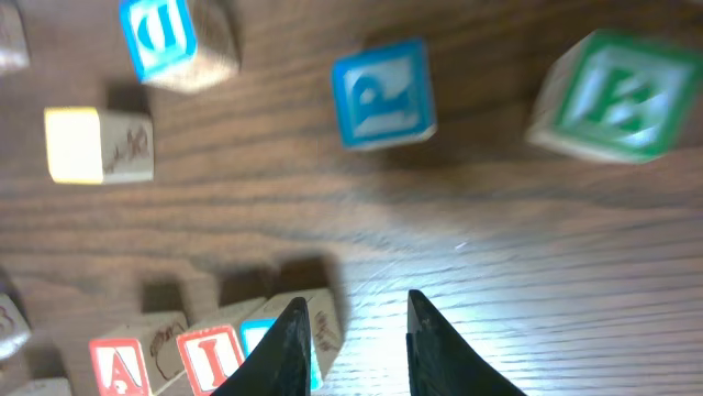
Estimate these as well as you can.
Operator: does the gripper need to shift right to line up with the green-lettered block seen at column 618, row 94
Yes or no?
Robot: Yes.
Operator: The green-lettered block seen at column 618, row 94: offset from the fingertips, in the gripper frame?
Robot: Right: 7.7 centimeters, up: 5.6 centimeters and forward: 3.1 centimeters.
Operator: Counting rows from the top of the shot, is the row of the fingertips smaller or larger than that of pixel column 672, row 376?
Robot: Smaller.
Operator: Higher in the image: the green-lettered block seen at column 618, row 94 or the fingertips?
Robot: The green-lettered block seen at column 618, row 94.
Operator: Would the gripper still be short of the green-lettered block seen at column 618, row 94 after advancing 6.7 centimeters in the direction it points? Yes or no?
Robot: No.
